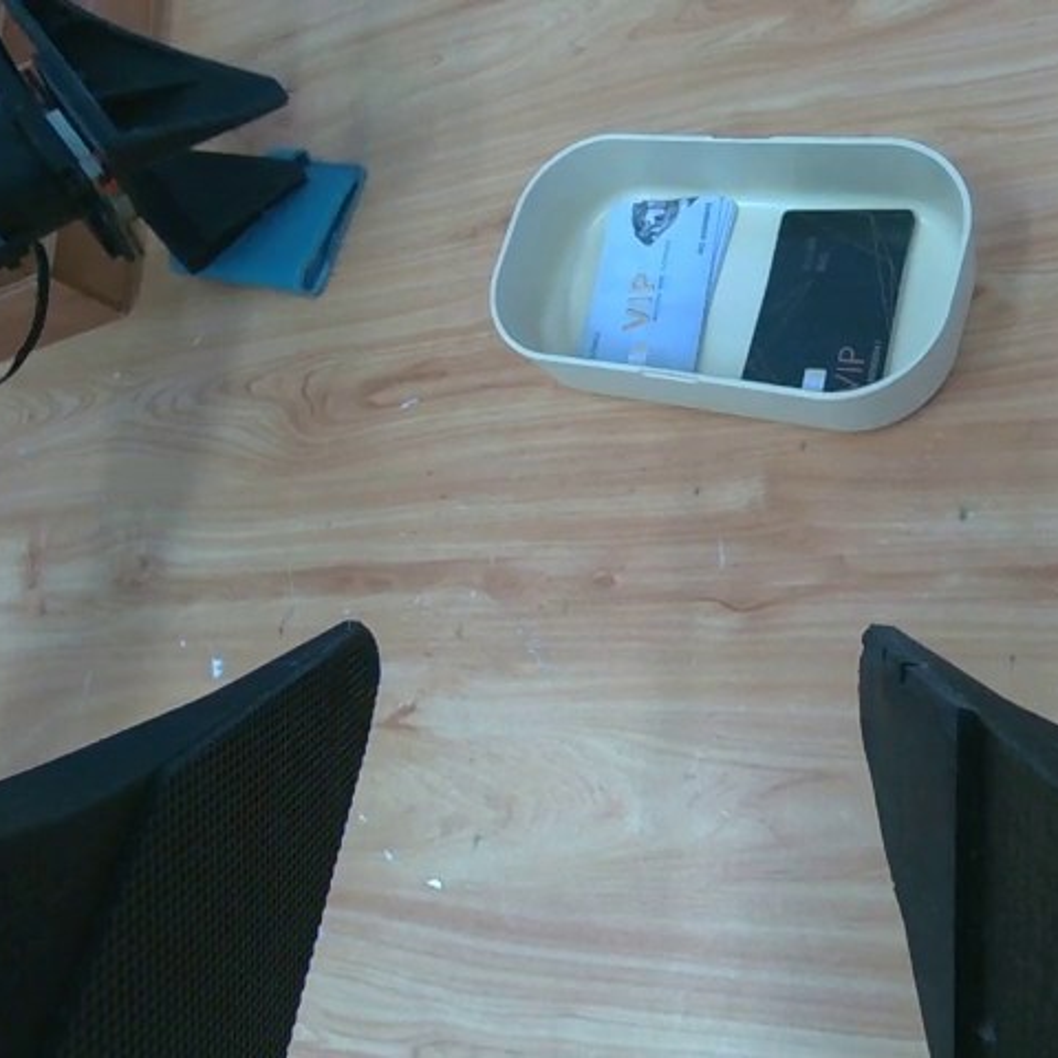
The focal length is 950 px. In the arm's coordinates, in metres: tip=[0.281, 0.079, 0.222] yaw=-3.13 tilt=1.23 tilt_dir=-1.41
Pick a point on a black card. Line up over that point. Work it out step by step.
Black card: at (829, 307)
Spot straight below the gripper: (868, 763)
Gap right in the image ≈ -0.001 m
Gap up in the image ≈ 0.172 m
Image right, in the arm's axes = (cos(yaw), sin(yaw)) = (cos(-3.13), sin(-3.13)) = (-1.000, -0.012)
Image up, in the arm's axes = (-sin(yaw), cos(yaw)) = (0.012, -1.000)
Move = gap right · image right + gap up · image up = -0.001 · (-1.000, -0.012) + 0.172 · (0.012, -1.000) = (0.003, -0.172) m
Target = tip + move = (0.281, 0.079) + (0.003, -0.172) = (0.284, -0.093) m
Distance to move = √(0.003² + (-0.172)²) = 0.172 m
Already lined up (within 0.02 m)? 0.172 ≥ 0.02, so no
